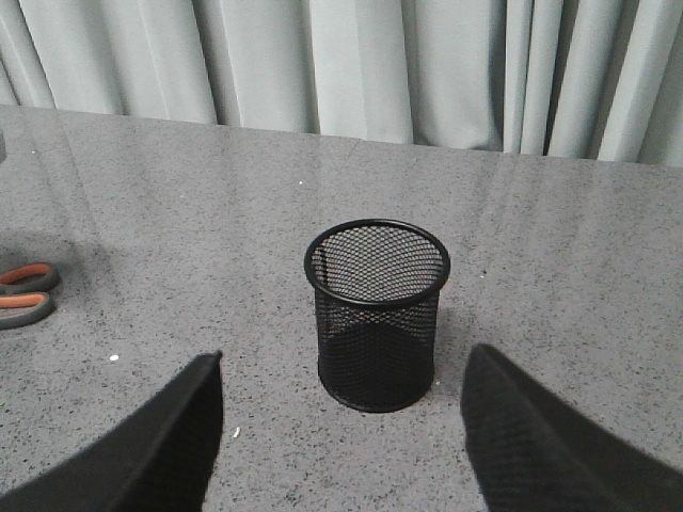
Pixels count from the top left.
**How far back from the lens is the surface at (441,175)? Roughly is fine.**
61 cm

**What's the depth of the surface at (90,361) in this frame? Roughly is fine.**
38 cm

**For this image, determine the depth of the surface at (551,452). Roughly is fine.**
7 cm

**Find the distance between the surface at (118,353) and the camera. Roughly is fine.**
39 cm

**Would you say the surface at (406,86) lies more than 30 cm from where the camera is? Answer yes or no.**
Yes

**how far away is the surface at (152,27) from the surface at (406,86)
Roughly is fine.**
34 cm

